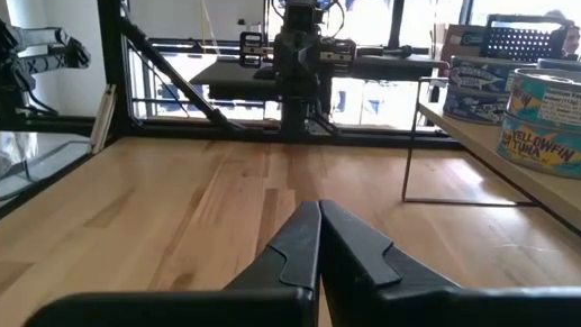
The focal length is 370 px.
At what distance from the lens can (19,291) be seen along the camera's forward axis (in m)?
0.332

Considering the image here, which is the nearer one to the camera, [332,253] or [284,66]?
[332,253]

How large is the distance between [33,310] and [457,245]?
17.32 inches

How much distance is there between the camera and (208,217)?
1.544 ft

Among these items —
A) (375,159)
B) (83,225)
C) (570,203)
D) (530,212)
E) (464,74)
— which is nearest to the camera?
(570,203)

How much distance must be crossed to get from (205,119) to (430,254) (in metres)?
0.565

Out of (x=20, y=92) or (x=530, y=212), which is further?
(x=20, y=92)

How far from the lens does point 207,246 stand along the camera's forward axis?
1.355 feet

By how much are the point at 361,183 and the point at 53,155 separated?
54.9 centimetres

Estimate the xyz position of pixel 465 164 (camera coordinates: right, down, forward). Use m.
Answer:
(0.332, 0.002, 0.692)

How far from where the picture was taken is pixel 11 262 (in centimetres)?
36.9

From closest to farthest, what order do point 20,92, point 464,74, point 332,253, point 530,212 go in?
point 332,253
point 464,74
point 530,212
point 20,92

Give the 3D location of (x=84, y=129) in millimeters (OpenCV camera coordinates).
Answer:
(-430, -71, 753)

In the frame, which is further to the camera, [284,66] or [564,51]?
[564,51]

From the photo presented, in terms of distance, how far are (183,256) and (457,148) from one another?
619 millimetres

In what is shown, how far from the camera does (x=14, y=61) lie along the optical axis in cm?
70.2

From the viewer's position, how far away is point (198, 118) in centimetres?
81.5

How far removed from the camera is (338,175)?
2.035 feet

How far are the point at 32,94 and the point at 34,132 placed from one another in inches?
3.36

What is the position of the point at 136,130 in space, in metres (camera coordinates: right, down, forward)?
(-0.323, -0.069, 0.758)

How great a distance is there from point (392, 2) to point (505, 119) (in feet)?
4.682

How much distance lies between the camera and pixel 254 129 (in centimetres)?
76.0

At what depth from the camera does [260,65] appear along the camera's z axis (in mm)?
594
